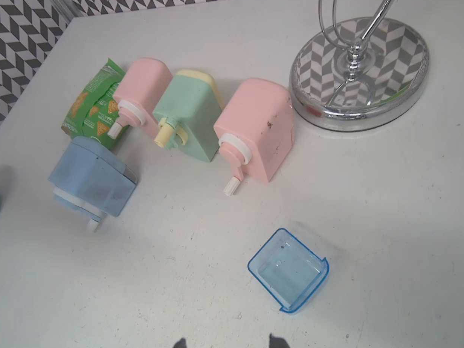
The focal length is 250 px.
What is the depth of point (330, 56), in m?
0.299
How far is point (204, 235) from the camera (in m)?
0.284
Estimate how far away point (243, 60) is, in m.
0.377
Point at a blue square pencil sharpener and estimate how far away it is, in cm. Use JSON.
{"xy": [91, 178], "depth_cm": 27.6}
